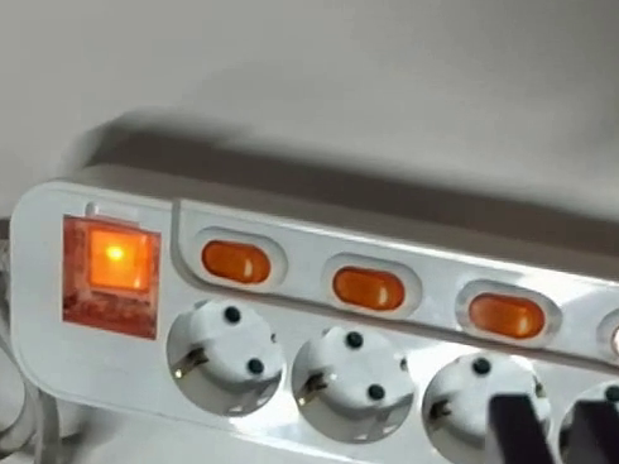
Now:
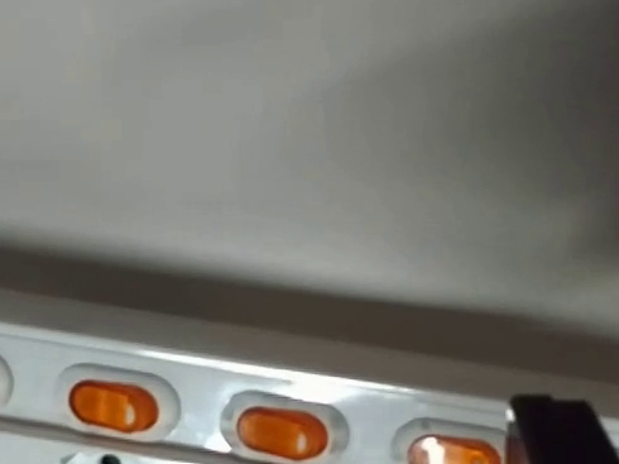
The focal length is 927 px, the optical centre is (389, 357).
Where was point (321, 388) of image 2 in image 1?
[541, 280]
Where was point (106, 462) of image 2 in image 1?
[350, 338]
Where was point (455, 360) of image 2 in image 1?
out of view
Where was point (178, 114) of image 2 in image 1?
[424, 47]
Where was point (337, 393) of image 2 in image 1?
[555, 285]
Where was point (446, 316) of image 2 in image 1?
out of view
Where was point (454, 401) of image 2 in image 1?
out of view
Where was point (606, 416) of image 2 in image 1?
out of view
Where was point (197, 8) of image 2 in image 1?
out of view
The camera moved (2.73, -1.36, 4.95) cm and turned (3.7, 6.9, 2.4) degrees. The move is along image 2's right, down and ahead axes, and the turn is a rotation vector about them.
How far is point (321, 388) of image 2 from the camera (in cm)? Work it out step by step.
In image 1: (541, 280)
Lens distortion: small
Corrected for the turn = (541, 280) rotated by (-3.7, -6.9, -2.4) degrees = (426, 337)
Disparity in x = 426 - 321 = 105 px
Pixels from centre = 426 - 389 = 37 px
Depth = (focal length * move right - pixels from centre * move ahead) / disparity = (927 * 2.73 - 37 * 4.95) / 105 = (2530.71 - 183.15) / 105 = 2347.56 / 105 = 22.4 cm
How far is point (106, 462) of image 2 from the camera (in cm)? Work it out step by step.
In image 1: (350, 338)
Lens distortion: small
Corrected for the turn = (350, 338) rotated by (-3.7, -6.9, -2.4) degrees = (237, 402)
Disparity in x = 237 - 106 = 131 px
Pixels from centre = 237 - 389 = -152 px
Depth = (focal length * move right - pixels from centre * move ahead) / disparity = (927 * 2.73 - (-152) * 4.95) / 131 = (2530.71 - (-752.4)) / 131 = 3283.11 / 131 = 25.1 cm
